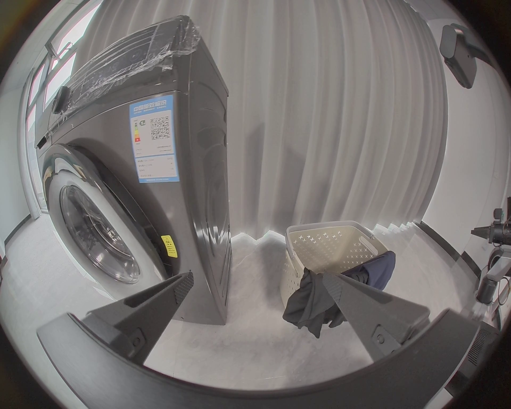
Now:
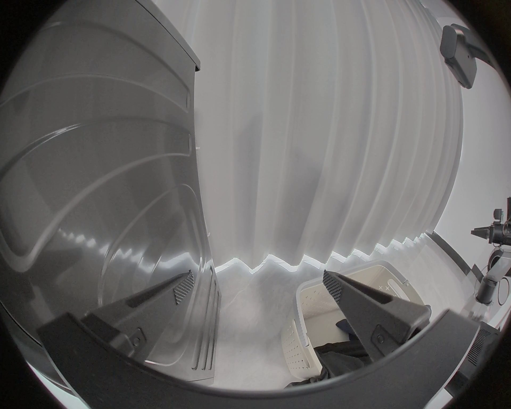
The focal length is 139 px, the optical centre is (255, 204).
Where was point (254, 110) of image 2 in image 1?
[259, 121]
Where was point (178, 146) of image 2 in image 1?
[223, 142]
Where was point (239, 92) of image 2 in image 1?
[249, 108]
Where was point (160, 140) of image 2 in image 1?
[220, 138]
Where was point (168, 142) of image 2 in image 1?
[221, 139]
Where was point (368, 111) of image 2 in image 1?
[340, 118]
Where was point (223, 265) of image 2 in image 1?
[233, 238]
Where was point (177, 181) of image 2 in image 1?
[222, 159]
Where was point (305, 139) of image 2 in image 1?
[294, 140]
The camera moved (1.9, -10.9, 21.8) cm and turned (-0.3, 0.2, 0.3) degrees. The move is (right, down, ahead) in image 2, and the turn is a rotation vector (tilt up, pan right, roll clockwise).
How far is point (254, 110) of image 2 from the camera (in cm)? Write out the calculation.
Match in image 1: (259, 121)
Lens distortion: too large to triangulate
Depth ≈ 38.4 cm
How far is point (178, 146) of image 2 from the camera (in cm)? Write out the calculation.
Match in image 1: (223, 142)
Lens distortion: too large to triangulate
Depth ≈ 20.1 cm
